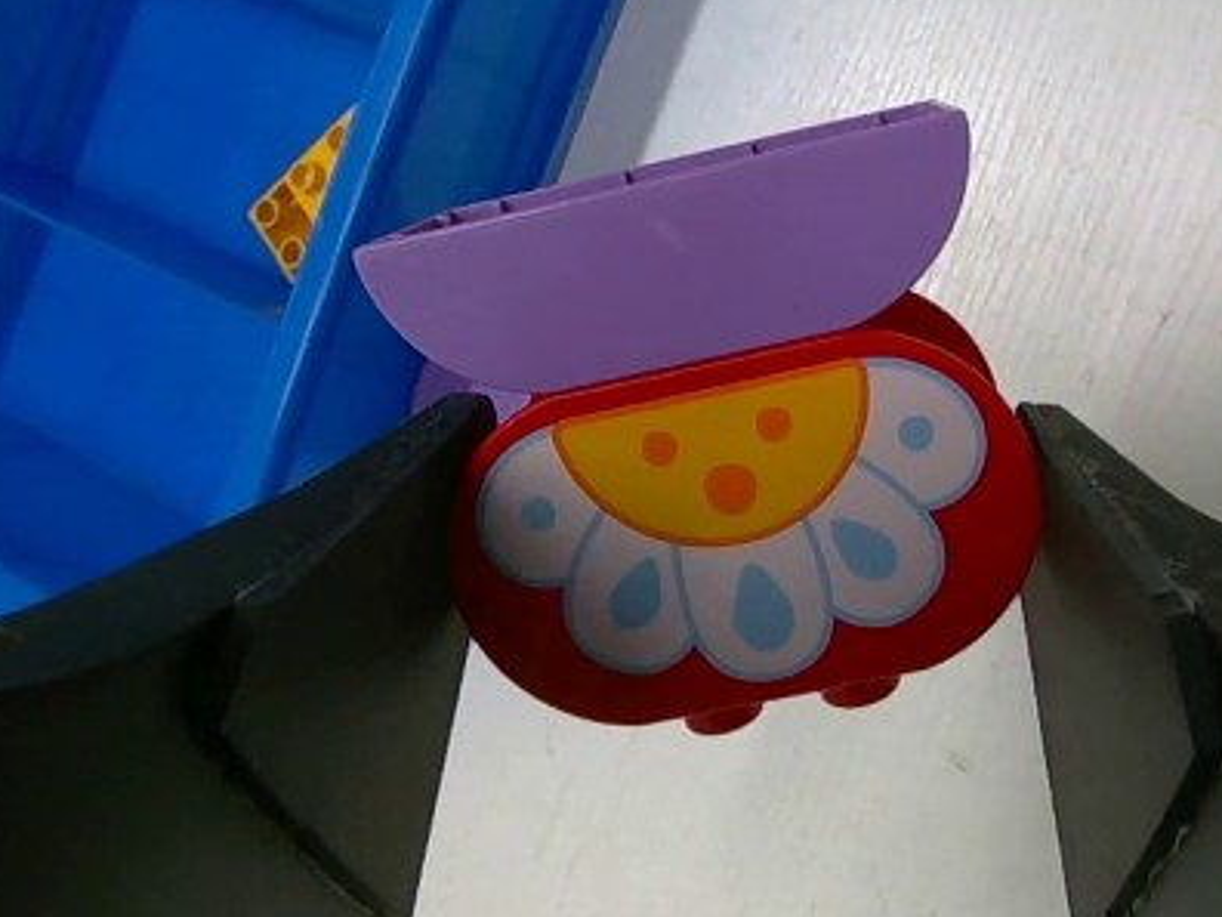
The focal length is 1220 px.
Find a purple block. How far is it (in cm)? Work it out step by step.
Location: (788, 236)
Edges: (396, 326), (964, 197)
Size in the image = sqrt((964 - 396)^2 + (326 - 197)^2) = 582 px
Actual size: about 5.9 cm
Depth = focal length * actual size / size in the image = 1220 * 5.9 / 582 = 12.4 cm
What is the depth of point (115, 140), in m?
0.407
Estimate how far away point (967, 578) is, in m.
0.128
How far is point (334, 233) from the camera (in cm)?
28.0
